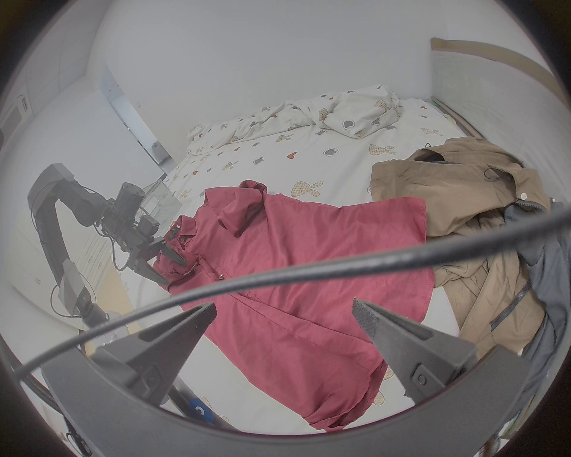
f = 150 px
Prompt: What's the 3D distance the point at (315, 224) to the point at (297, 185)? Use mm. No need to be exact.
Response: Approximately 156 millimetres

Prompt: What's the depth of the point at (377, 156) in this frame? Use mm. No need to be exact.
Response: Approximately 372 millimetres

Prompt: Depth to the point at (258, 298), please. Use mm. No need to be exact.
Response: Approximately 249 millimetres

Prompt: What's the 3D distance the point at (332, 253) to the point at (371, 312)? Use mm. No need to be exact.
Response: Approximately 175 millimetres

